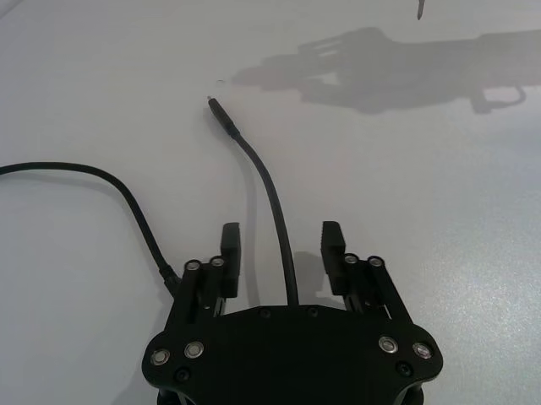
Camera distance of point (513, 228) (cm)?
18.0cm

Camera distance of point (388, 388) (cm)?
8.4cm

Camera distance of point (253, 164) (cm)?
20.6cm

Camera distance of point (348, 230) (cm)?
18.2cm

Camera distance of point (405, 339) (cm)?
9.7cm

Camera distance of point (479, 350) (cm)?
15.2cm

